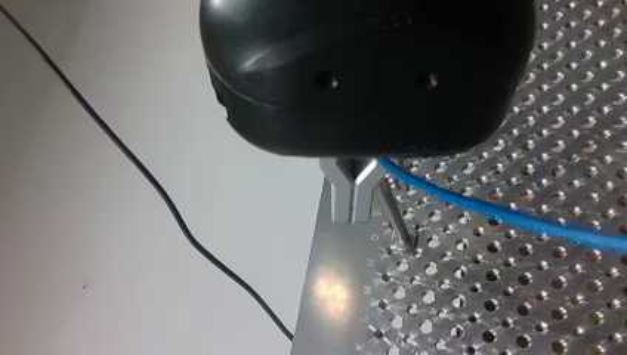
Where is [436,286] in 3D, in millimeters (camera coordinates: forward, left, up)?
(312, -82, -66)

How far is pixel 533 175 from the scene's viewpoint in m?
0.32

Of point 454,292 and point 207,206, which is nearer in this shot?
point 454,292

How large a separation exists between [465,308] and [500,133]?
0.13 meters

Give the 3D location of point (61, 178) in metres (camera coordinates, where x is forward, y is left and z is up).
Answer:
(1.406, 0.801, 0.041)

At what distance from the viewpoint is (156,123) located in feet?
4.31

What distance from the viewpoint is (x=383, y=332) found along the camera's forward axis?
0.31m

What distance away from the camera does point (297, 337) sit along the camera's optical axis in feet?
1.07

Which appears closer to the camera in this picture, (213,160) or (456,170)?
(456,170)

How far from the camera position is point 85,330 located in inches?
46.21

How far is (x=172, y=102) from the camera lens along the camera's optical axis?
1.33 metres

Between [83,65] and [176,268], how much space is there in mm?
825

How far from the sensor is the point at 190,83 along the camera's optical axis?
1.34 meters

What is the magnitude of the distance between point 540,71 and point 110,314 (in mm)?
1162

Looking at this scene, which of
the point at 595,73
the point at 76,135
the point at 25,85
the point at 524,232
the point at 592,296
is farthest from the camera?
the point at 25,85

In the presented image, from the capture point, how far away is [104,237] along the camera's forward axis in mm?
1267

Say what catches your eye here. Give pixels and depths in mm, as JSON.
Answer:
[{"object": "thin post", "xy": [397, 218], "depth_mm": 284}]

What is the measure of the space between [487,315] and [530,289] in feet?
0.11
